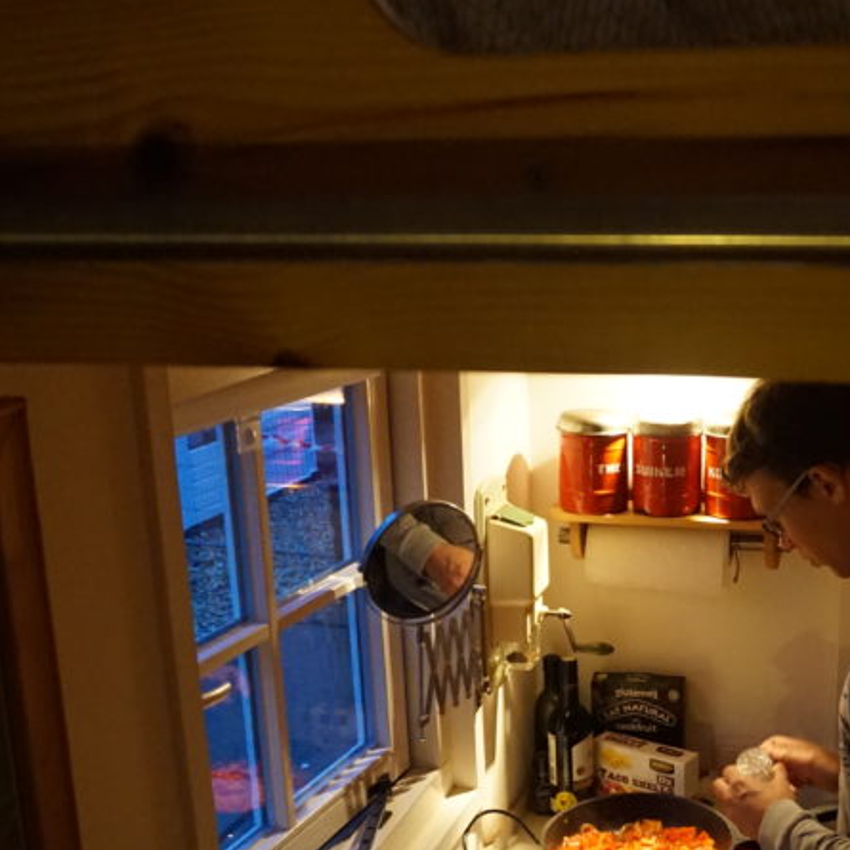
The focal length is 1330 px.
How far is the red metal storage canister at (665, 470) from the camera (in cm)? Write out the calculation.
Edge pixels: (665, 423), (665, 519)
Physical size ≈ 16.3 cm
Size in the image = 519 − 423 = 96 px
Depth = focal length × physical size ÷ size in the image = 1330 × 16.3 ÷ 96 = 225.8 cm
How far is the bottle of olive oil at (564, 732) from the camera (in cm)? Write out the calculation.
Edge pixels: (559, 655), (559, 810)
Physical size ≈ 28.1 cm
Size in the image = 810 − 655 = 155 px
Depth = focal length × physical size ÷ size in the image = 1330 × 28.1 ÷ 155 = 241.1 cm
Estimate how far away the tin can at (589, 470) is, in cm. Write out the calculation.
Edge pixels: (589, 412), (589, 518)
Physical size ≈ 18.1 cm
Size in the image = 518 − 412 = 106 px
Depth = focal length × physical size ÷ size in the image = 1330 × 18.1 ÷ 106 = 227.1 cm
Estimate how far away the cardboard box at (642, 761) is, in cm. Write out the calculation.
Edge pixels: (596, 763), (699, 767)
Physical size ≈ 18.2 cm
Size in the image = √((699 − 596)² + (767 − 763)²) = 103 px
Depth = focal length × physical size ÷ size in the image = 1330 × 18.2 ÷ 103 = 235.0 cm
